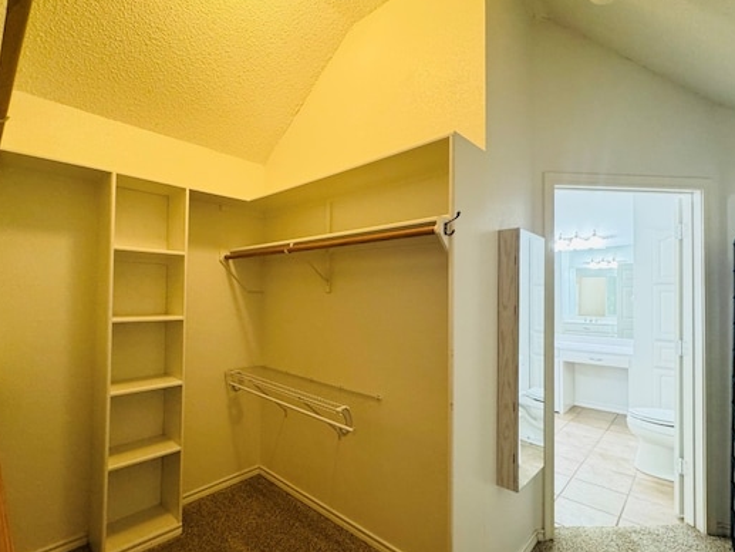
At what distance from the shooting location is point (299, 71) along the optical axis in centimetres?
242

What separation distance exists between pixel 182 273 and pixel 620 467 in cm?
371

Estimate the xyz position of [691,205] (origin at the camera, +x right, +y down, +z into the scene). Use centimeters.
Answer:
(193, -41, 219)

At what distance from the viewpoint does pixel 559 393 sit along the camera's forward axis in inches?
176

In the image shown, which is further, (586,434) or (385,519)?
(586,434)

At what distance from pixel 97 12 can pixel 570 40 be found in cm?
251

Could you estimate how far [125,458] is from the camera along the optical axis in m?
1.93

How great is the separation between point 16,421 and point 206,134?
193cm

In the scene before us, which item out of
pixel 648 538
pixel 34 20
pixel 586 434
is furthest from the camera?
pixel 586 434

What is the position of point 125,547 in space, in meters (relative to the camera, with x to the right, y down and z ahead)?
(-1.26, 1.42, 1.87)

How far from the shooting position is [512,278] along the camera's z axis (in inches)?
65.7

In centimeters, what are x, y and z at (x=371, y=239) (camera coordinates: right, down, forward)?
(2, -16, 166)

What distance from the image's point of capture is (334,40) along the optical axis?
236 centimetres

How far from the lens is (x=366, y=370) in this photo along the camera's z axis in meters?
2.07

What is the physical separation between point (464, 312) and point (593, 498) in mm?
2185

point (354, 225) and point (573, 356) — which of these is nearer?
point (354, 225)

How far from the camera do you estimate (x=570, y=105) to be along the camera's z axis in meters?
2.18

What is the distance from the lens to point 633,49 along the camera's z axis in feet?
6.76

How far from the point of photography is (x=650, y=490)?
268cm

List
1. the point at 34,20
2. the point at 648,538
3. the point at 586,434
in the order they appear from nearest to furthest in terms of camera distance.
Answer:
the point at 34,20 < the point at 648,538 < the point at 586,434

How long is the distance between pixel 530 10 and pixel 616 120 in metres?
0.80

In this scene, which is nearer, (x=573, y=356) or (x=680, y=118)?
(x=680, y=118)

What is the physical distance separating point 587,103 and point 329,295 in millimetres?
1907
